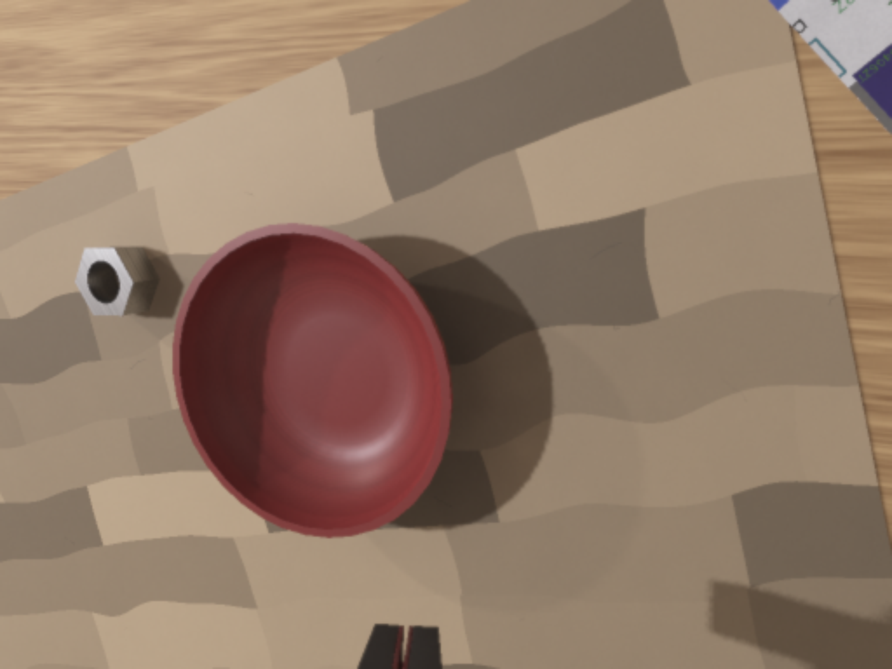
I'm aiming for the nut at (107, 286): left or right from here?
left
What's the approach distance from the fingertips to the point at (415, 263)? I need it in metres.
0.08 m
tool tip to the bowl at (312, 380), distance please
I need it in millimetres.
108 mm
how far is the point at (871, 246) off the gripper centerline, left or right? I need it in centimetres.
right: 12 cm
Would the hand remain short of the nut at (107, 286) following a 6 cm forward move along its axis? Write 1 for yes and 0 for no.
1
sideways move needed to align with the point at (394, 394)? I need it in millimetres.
left: 10 mm
